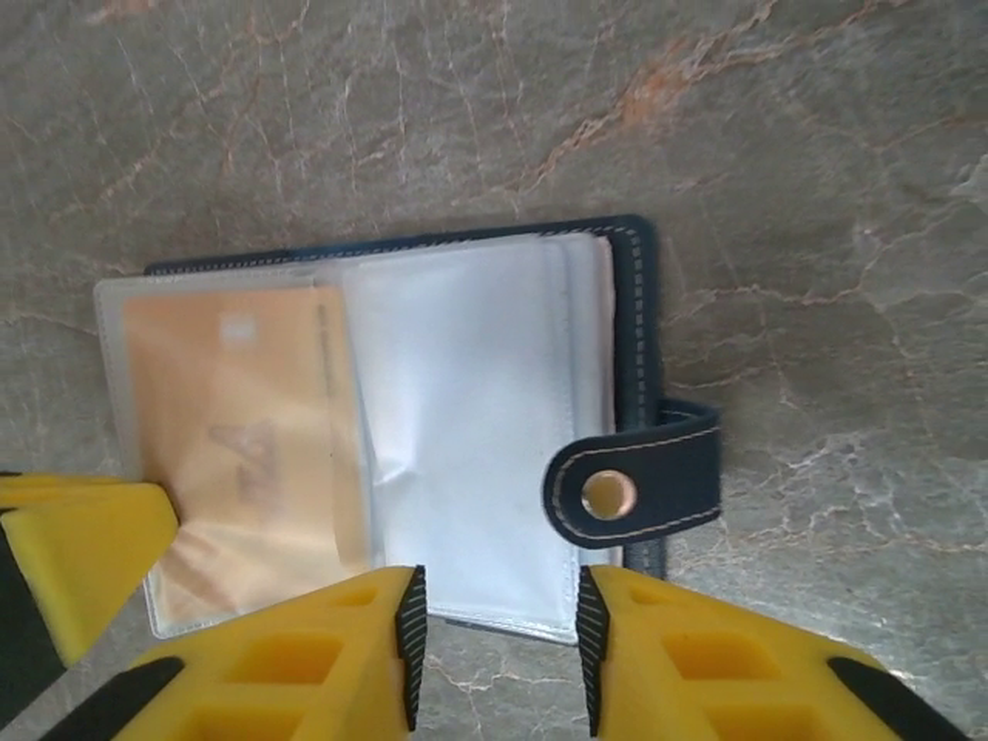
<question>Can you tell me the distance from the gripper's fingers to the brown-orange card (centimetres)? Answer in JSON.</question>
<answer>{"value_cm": 9.6}</answer>
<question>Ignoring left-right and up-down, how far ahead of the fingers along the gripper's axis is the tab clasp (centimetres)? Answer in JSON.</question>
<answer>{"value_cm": 2.6}</answer>
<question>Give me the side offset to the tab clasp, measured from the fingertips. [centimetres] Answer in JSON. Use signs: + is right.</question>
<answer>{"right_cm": 2.5}</answer>
